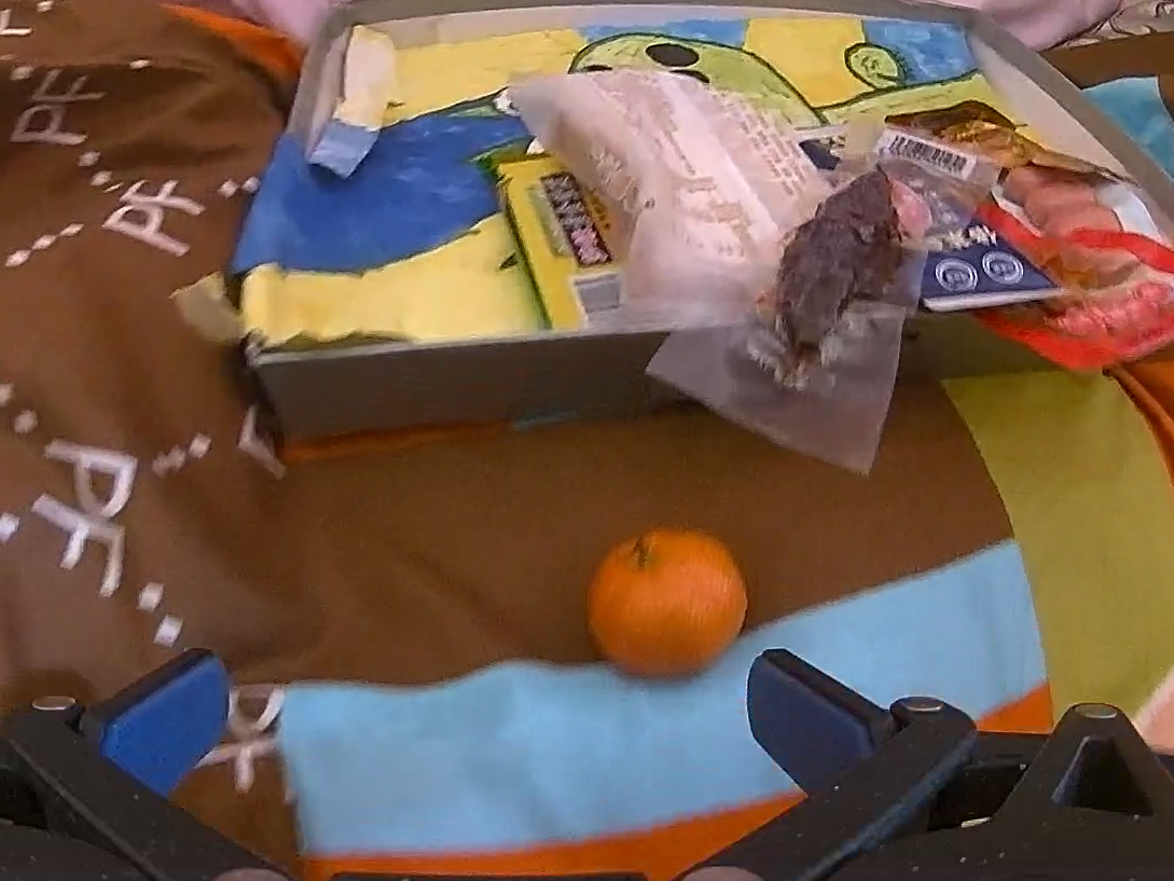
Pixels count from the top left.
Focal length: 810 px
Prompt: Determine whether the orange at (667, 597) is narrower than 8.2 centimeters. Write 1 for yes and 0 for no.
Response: 1

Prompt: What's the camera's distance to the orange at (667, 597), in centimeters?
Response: 17.4 centimeters.

